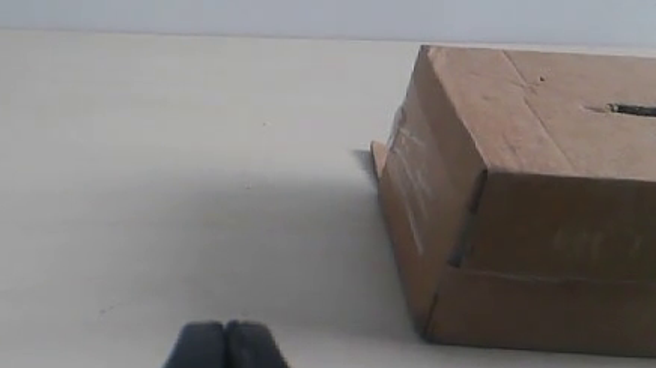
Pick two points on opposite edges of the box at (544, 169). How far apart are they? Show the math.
Physical span ~ 16.3 cm
Endpoints: (534, 348), (551, 53)
Span in the image = sqrt((551 - 534)**2 + (348 - 53)**2) = 295 px
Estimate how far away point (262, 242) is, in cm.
43.1
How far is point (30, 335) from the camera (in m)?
0.360
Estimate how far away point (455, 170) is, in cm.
34.6
